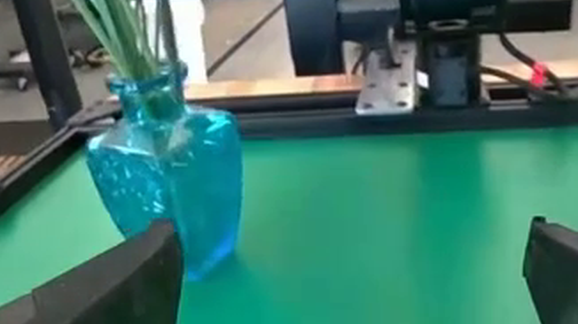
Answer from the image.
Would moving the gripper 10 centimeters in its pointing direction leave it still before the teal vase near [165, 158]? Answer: Yes.
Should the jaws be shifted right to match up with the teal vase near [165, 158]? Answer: No.
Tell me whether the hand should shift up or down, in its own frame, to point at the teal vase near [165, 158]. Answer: Down.
